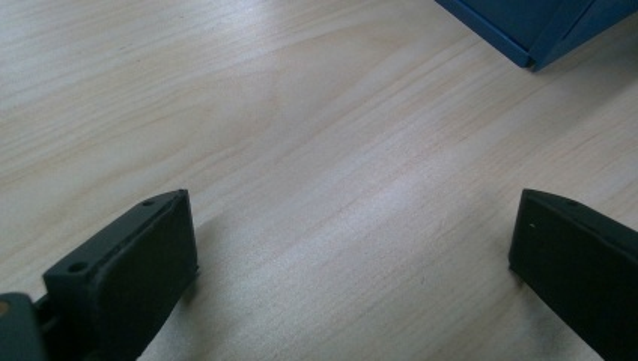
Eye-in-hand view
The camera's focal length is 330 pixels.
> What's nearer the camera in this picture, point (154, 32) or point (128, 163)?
Point (128, 163)
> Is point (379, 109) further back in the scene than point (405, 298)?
Yes
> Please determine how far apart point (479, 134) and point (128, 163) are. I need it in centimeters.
12.9 cm
